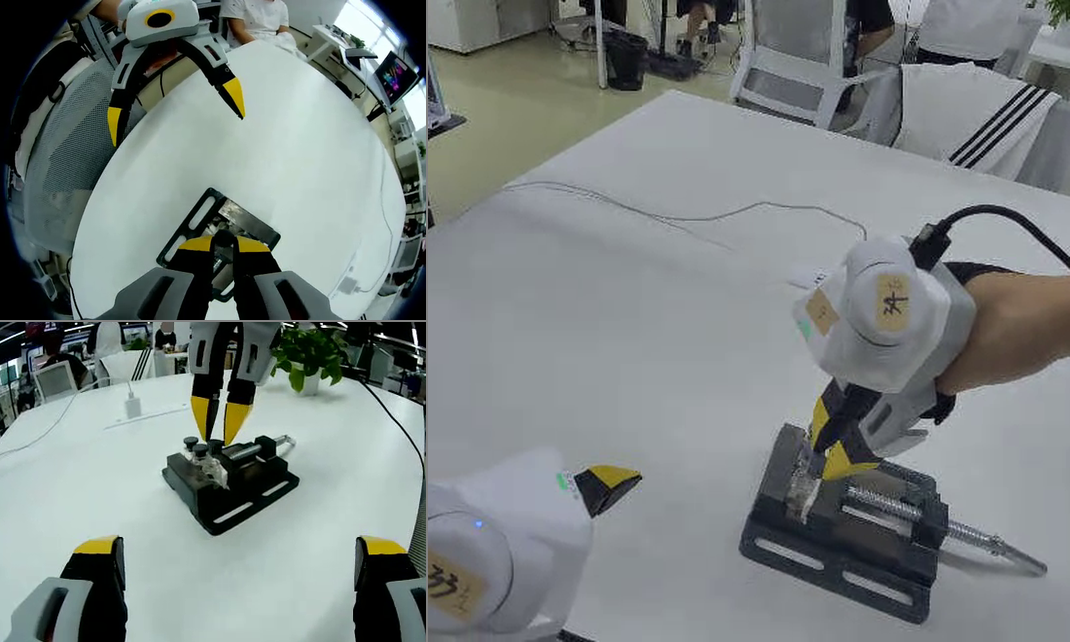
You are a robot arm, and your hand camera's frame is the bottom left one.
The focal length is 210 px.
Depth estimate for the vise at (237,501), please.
Close to 24.4 centimetres.
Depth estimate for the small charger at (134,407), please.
Close to 45.9 centimetres.
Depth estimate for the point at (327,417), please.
Close to 49.8 centimetres.
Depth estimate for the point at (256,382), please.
Close to 16.1 centimetres.
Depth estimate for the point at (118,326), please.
Close to 165.7 centimetres.
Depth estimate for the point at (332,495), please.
Close to 24.9 centimetres.
